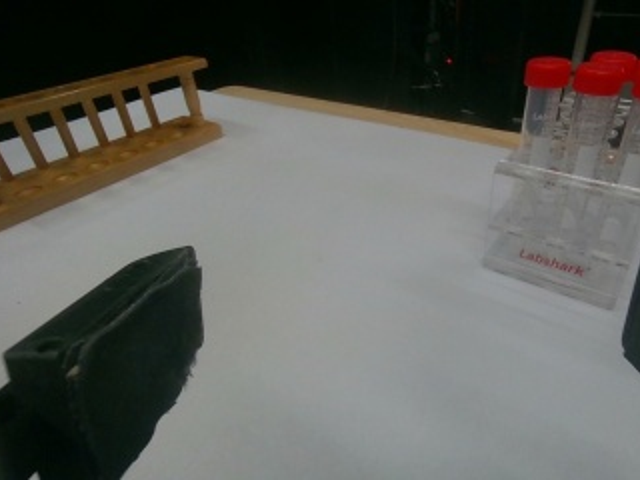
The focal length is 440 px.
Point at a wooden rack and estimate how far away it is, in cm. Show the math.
Location: (5, 201)
Edge pixels: (65, 86), (90, 191)
Apparent size = √((90 - 65)² + (191 - 86)²) = 108 px
Actual size ≈ 9.0 cm
Depth = focal length · actual size / apparent size = 440 · 9.0 / 108 = 36.7 cm
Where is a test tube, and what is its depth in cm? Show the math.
Location: (549, 69)
Edge pixels: (532, 165), (550, 57)
Apparent size = √((550 - 532)² + (165 - 57)²) = 109 px
Actual size ≈ 5.5 cm
Depth = focal length · actual size / apparent size = 440 · 5.5 / 109 = 22.2 cm
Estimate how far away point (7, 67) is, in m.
0.993
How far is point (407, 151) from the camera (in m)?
0.442
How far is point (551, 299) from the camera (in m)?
0.256
